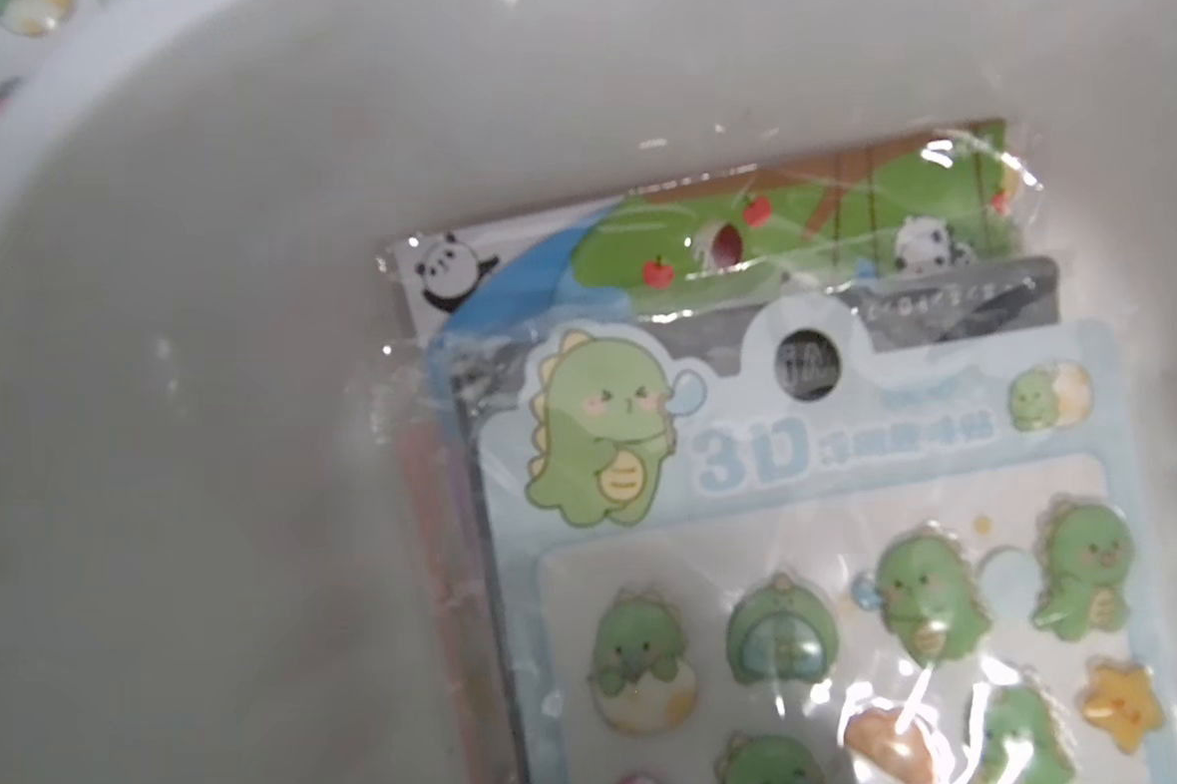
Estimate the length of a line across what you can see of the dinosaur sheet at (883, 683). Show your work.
True size ~ 8.3 cm
Endpoints: (519, 738), (1163, 642)
Apparent size = sqrt((1163 - 519)**2 + (738 - 642)**2) = 651 px
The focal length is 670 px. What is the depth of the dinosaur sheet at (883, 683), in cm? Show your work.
Distance = focal length * true size / apparent size = 670 * 8.3 / 651 = 8.5 cm
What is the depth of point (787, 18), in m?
0.072
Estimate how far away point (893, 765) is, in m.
0.084
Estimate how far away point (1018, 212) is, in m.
0.093
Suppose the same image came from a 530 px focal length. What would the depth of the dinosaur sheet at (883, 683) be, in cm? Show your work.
Distance = focal length * true size / apparent size = 530 * 8.3 / 651 = 6.8 cm
